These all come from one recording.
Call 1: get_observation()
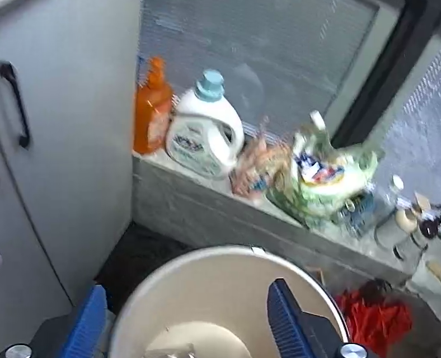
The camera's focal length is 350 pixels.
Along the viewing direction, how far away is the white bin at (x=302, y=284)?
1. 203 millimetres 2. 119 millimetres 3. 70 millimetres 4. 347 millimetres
4
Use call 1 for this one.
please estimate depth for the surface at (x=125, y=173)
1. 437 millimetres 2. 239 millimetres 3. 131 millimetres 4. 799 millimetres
4
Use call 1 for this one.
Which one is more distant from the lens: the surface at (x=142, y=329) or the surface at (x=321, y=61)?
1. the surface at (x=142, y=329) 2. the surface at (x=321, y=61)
2
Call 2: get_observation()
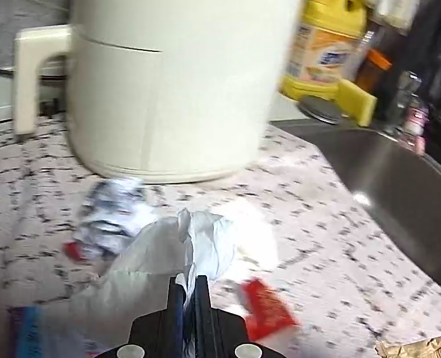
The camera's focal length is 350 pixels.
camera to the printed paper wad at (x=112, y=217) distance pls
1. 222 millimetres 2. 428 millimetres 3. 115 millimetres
1
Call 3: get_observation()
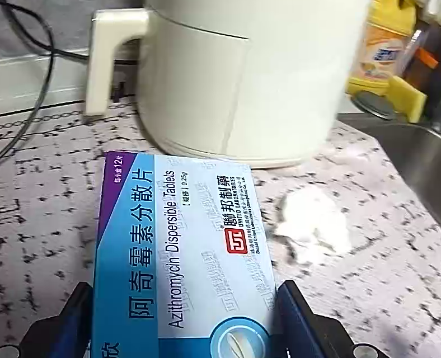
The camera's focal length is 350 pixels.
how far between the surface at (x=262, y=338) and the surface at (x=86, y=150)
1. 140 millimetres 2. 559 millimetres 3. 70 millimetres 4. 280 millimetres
4
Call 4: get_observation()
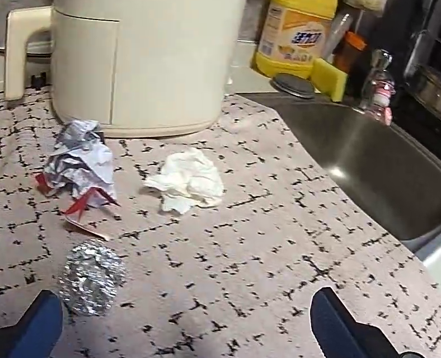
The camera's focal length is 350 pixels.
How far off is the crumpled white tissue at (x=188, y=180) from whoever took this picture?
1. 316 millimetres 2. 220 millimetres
1
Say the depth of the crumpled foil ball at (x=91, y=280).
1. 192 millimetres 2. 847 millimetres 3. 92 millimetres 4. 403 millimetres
1
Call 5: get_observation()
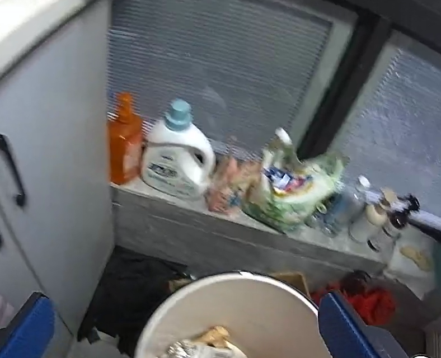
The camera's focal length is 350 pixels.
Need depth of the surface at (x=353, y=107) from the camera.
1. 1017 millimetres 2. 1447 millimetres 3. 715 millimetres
3
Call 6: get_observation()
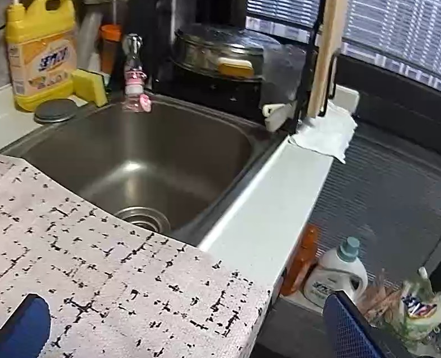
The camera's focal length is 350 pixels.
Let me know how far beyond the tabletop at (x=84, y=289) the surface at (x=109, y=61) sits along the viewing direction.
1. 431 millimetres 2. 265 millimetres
1
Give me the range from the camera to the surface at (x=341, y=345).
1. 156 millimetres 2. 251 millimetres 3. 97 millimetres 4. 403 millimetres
3
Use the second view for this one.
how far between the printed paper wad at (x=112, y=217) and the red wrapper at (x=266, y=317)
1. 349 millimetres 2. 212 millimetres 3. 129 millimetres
3
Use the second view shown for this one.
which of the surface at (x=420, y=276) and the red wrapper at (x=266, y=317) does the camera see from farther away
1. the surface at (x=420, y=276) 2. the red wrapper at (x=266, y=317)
1
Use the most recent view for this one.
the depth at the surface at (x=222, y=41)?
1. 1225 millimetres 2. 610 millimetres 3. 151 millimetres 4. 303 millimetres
2
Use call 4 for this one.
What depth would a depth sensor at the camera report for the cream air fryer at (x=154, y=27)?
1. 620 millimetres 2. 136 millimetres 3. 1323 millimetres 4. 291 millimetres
4
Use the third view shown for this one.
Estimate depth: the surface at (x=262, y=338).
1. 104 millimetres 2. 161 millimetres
1
